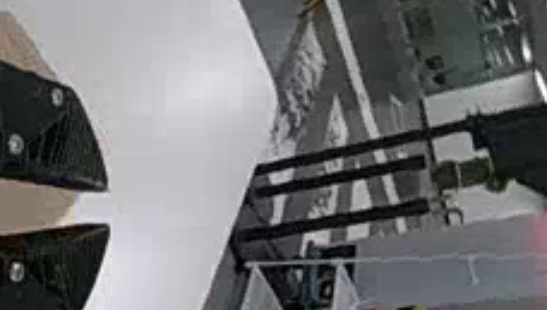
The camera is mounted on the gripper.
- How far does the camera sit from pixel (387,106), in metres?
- Looking through the camera, pixel (387,106) is about 7.648 m away.
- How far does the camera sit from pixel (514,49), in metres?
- Looking through the camera, pixel (514,49) is about 10.272 m away.
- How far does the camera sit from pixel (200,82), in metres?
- Looking through the camera, pixel (200,82) is about 0.684 m away.
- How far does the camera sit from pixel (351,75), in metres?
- Looking through the camera, pixel (351,75) is about 5.747 m away.
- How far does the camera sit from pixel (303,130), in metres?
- Looking through the camera, pixel (303,130) is about 3.778 m away.
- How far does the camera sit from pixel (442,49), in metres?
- Looking through the camera, pixel (442,49) is about 10.588 m away.
